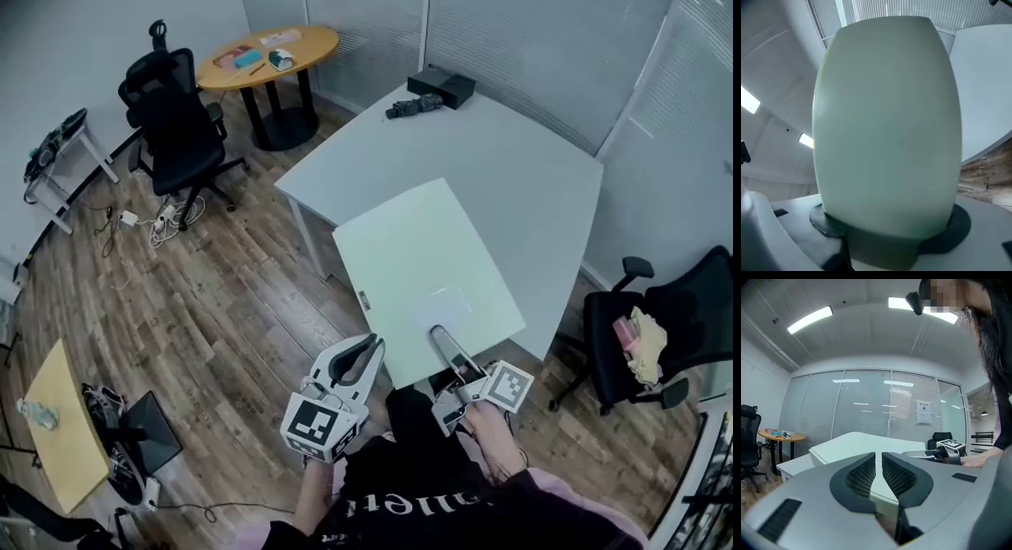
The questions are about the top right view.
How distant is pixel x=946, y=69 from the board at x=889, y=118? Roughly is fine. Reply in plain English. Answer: Best guess: 6 centimeters.
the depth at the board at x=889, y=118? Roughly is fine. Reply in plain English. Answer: 5 centimeters.
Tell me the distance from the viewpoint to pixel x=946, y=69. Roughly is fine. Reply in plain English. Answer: 4 centimeters, roughly.
